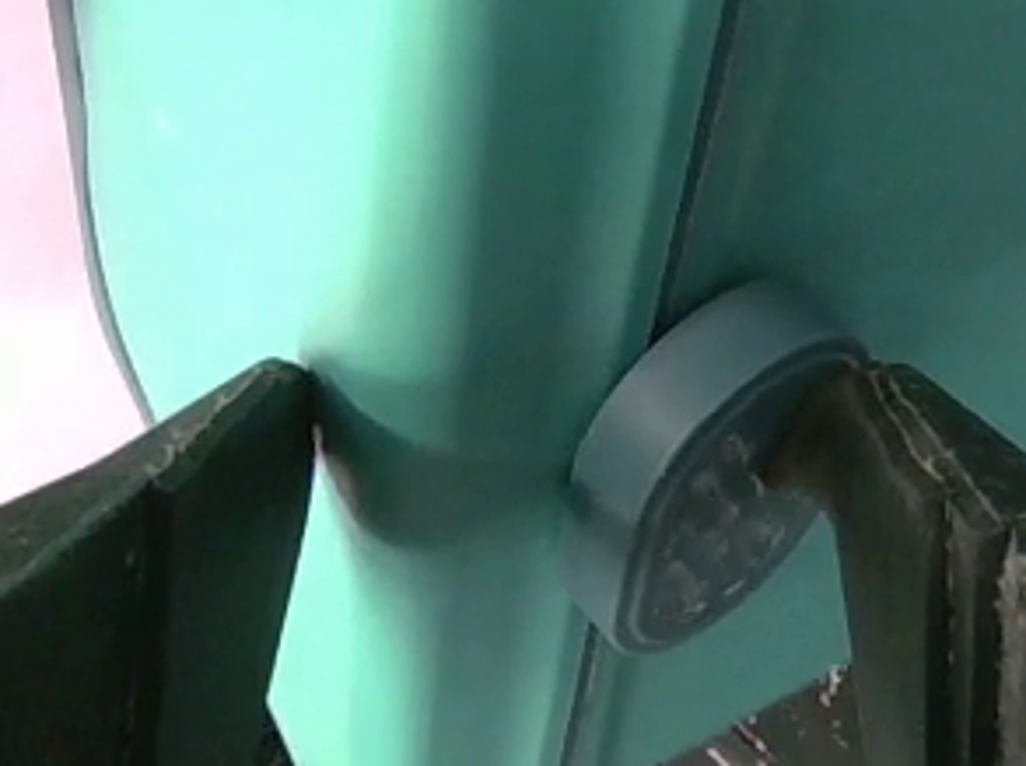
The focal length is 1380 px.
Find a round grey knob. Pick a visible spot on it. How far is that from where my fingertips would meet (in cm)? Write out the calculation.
Where the fingertips would meet: pixel (571, 385), depth ~ 14.9 cm
Round grey knob: pixel (702, 498), depth ~ 13.8 cm
Ahead = object depth - fingertip depth = 13.8 - 14.9 = -1.1 cm
Right of the fingertips ~ 1.4 cm
Down from the fingertips ~ 1.0 cm
Total distance = sqrt(ahead**2 + right**2 + down**2) = sqrt((-1.1)**2 + 1.4**2 + 1.0**2) = 2.0 cm
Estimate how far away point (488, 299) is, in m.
0.126
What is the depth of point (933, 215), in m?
0.160
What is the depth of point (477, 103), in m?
0.114
